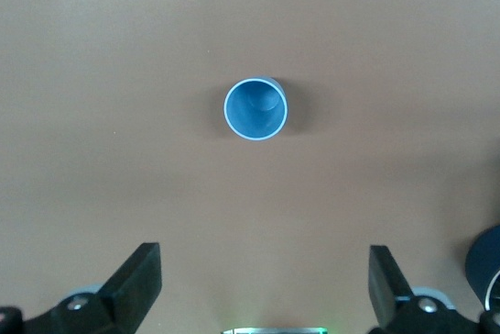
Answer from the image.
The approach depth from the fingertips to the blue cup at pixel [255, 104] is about 15 in.
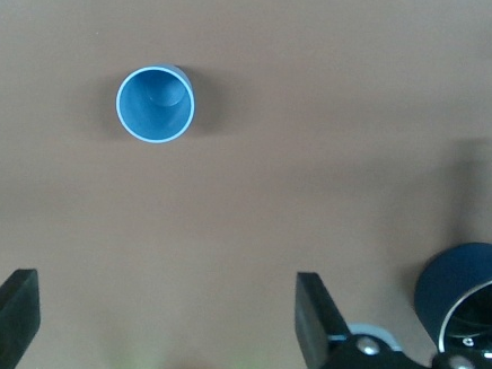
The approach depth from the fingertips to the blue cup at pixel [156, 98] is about 15 in.
